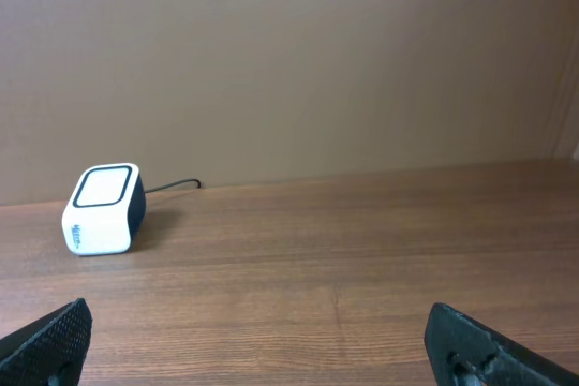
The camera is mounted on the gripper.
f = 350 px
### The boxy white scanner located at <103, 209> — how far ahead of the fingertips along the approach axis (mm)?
334 mm

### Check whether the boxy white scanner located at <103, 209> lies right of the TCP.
nope

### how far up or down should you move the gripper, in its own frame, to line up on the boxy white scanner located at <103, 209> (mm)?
140 mm down

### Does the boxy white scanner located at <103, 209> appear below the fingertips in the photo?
nope

